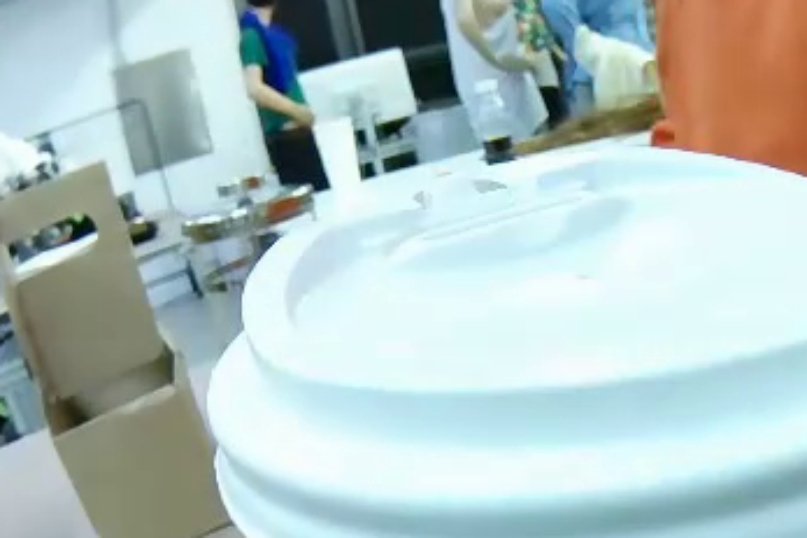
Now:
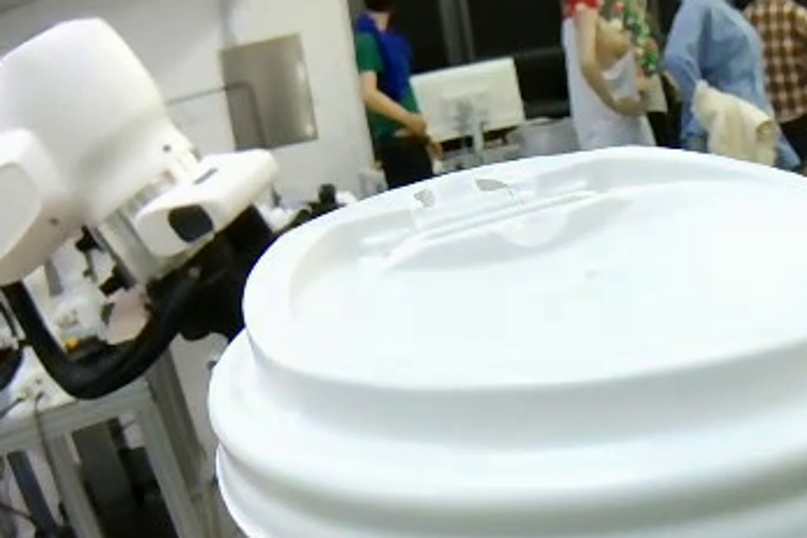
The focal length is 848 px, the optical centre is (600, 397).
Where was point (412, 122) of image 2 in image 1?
[300, 113]
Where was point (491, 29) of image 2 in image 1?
[380, 27]
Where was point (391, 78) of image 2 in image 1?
[277, 71]
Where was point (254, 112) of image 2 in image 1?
[149, 129]
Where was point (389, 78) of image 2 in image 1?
[274, 71]
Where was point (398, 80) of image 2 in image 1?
[284, 73]
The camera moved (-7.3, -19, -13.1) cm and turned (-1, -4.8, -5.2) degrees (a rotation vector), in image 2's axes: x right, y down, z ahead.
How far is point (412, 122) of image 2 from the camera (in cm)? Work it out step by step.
Same point in image 1: (300, 113)
Lens distortion: too large to triangulate
Estimated depth ~ 411.8 cm
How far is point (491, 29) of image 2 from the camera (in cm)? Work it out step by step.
Same point in image 1: (380, 27)
Lens distortion: too large to triangulate
Estimated depth ~ 625.3 cm
